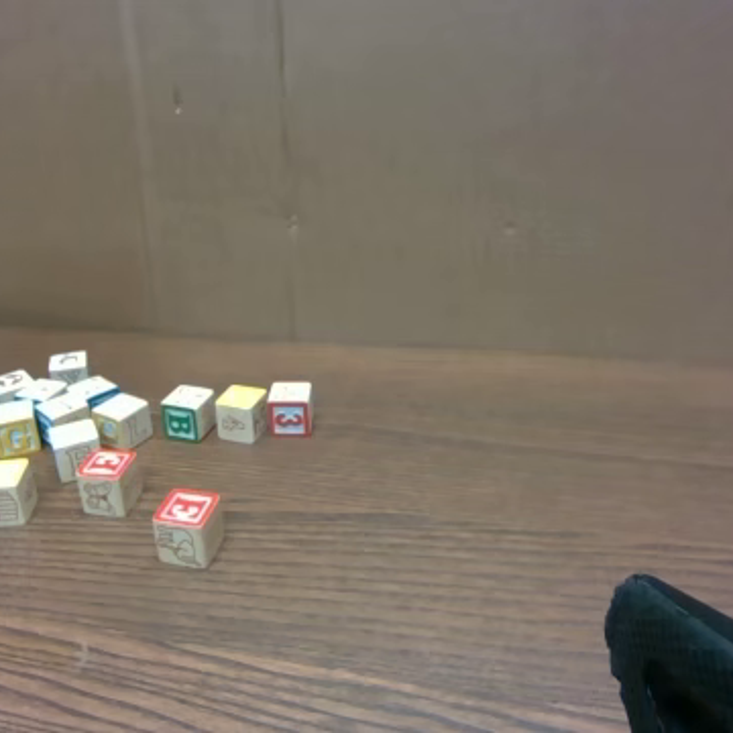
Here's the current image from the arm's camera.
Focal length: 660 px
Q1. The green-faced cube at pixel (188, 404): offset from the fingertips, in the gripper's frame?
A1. 8.0 centimeters left, 15.7 centimeters down, 35.7 centimeters forward

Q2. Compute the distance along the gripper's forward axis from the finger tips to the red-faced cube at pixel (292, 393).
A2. About 36.5 centimeters

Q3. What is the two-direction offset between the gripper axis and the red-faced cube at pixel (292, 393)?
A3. 0.4 centimeters left, 15.2 centimeters down

